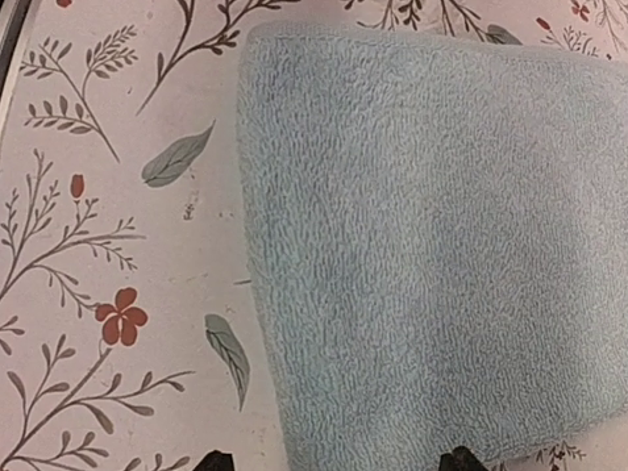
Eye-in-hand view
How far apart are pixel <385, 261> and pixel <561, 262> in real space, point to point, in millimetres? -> Approx. 69 millimetres
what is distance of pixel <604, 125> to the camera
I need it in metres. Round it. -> Approx. 0.16 metres
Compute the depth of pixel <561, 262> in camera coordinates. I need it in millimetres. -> Approx. 146 millimetres
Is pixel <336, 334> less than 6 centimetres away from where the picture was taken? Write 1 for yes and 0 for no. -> 0
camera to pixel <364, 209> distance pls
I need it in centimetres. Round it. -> Approx. 14 centimetres
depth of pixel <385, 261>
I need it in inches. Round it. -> Approx. 5 inches
